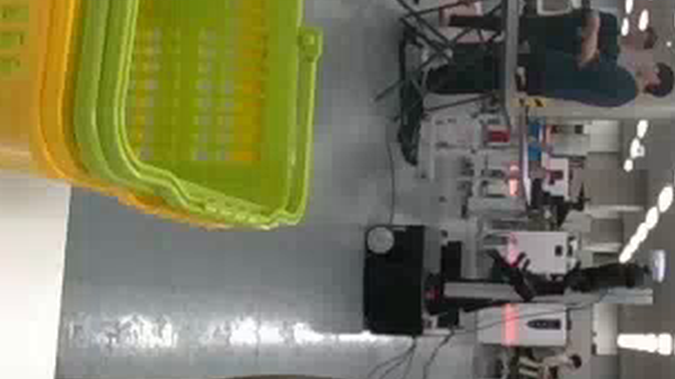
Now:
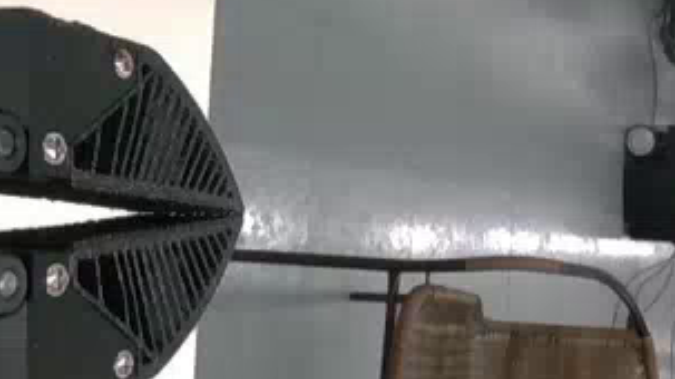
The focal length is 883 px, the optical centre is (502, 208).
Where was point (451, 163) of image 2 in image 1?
[200, 274]
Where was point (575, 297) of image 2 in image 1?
out of view
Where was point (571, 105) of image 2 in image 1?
[315, 209]
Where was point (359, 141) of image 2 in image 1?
[111, 258]
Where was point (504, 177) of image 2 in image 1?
[251, 283]
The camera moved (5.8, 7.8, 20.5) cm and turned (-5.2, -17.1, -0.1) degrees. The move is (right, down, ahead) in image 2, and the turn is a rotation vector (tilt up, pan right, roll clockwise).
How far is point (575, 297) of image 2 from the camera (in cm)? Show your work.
In image 1: out of view, so can't triangulate
Estimated depth ≈ 376.1 cm
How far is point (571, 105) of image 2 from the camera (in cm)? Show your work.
In image 1: (315, 209)
Lens distortion: small
Without the rotation = (315, 209) rotated by (5.2, 17.1, 0.1) degrees = (582, 129)
Shift in y = 129 - 105 = 24 px
Pixels from centre = 129 - 208 = -79 px
Depth = (focal length · move down - pixels from centre · move ahead) / shift = (883 · 7.8 - (-79) · 20.5) / 24 = (6887.4 - (-1619.5)) / 24 = 8506.9 / 24 = 354.5 cm
